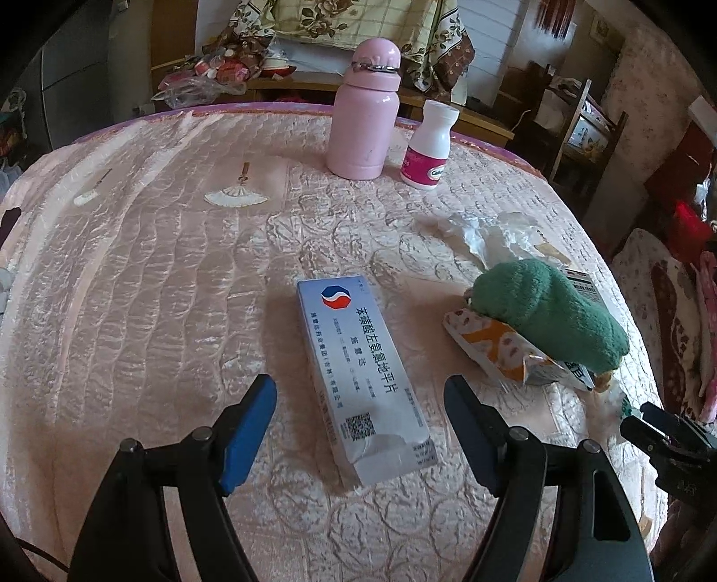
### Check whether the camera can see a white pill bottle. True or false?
True

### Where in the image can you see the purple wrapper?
I can't tell, because I don't see any purple wrapper.

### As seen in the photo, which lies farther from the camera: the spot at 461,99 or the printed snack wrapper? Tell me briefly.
Farther: the spot at 461,99

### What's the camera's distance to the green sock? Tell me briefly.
It's about 0.14 meters away.

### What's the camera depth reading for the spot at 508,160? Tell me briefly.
Roughly 0.49 meters from the viewpoint.

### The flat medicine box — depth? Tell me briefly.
0.14 meters from the camera.

